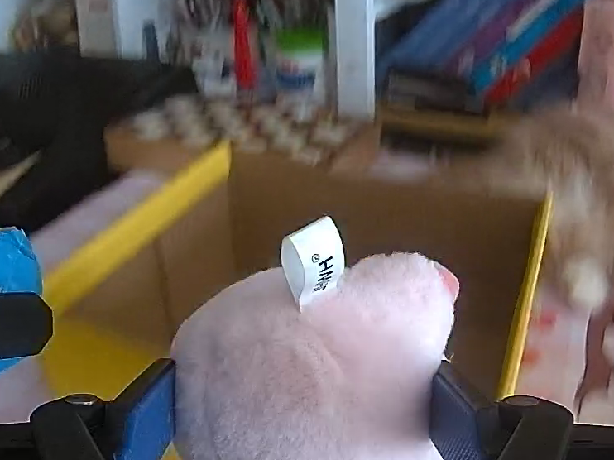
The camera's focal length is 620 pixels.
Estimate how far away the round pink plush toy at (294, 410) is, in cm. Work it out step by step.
True size: about 5.1 cm
Opposite edges: (176, 416), (429, 404)
Size in pixels = sqrt((429 - 176)^2 + (416 - 404)^2) = 253 px
Distance from the camera = focal length * true size / size in pixels = 620 * 5.1 / 253 = 12.5 cm
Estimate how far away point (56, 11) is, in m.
1.039
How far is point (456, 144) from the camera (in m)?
0.714
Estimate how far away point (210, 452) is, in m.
0.118
